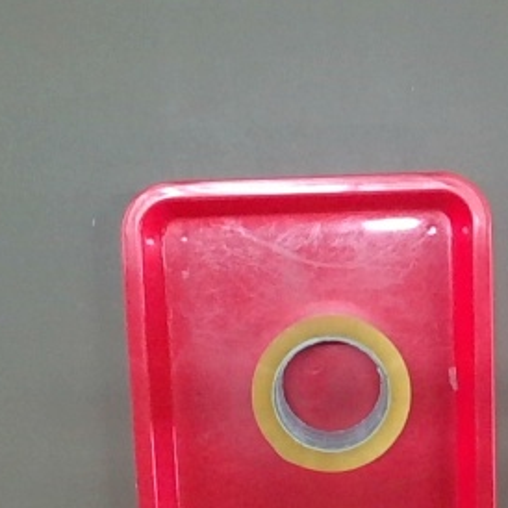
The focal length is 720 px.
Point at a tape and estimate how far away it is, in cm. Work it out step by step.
Position in the image: (349, 449)
Endpoints: (253, 393), (410, 393)
Apparent size = 410 - 253 = 157 px
Physical size ≈ 11.1 cm
Distance from the camera = focal length · physical size / apparent size = 720 · 11.1 / 157 = 50.9 cm
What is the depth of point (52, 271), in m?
0.54
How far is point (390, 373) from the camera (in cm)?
50.5
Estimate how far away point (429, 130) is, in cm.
53.8
